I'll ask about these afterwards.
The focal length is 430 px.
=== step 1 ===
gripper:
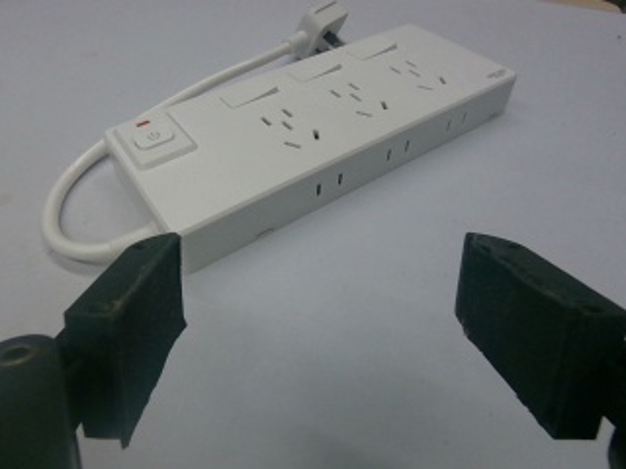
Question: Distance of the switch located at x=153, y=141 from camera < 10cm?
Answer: Nope

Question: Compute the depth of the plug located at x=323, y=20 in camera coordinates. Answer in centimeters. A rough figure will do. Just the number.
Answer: 27

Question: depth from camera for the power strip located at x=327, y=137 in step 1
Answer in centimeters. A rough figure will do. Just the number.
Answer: 20

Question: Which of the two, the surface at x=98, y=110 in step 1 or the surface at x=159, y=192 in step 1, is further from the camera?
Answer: surface at x=98, y=110 in step 1

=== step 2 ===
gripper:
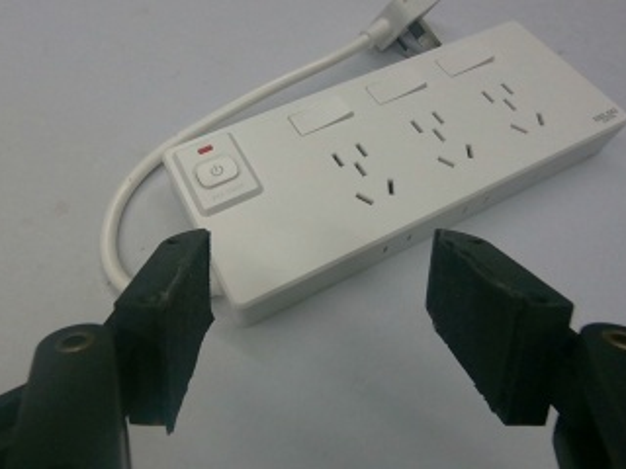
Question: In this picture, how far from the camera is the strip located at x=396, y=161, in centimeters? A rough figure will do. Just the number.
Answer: 20

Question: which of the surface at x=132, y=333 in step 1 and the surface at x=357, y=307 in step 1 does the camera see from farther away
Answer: surface at x=357, y=307 in step 1

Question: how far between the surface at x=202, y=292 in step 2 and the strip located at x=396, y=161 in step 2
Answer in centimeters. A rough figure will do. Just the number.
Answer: 13

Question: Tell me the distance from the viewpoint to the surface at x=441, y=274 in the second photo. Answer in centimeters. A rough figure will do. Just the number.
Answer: 10

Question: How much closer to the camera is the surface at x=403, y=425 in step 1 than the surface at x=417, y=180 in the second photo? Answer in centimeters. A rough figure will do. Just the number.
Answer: 5

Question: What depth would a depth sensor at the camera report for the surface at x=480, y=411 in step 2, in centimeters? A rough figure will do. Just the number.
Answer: 17

